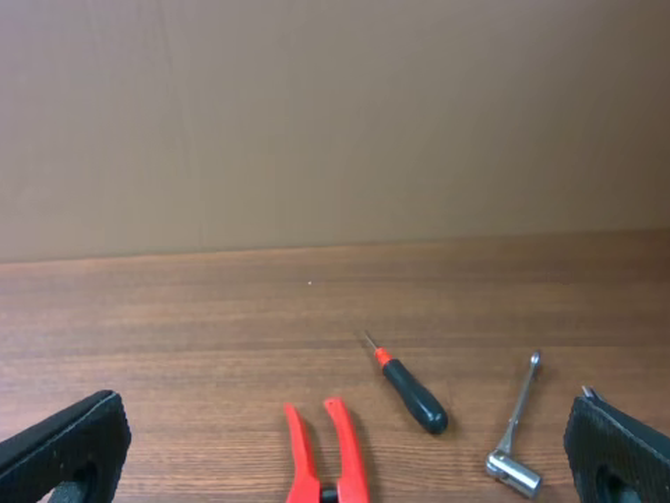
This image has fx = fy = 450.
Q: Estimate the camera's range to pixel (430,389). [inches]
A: 14.6 inches
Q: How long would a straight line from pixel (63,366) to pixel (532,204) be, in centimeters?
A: 58.1 centimeters
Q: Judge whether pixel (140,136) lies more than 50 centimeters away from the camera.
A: Yep
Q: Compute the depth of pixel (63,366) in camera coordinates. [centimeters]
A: 43.3 centimeters
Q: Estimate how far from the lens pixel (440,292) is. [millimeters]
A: 505 millimeters
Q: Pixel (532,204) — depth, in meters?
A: 0.608 meters
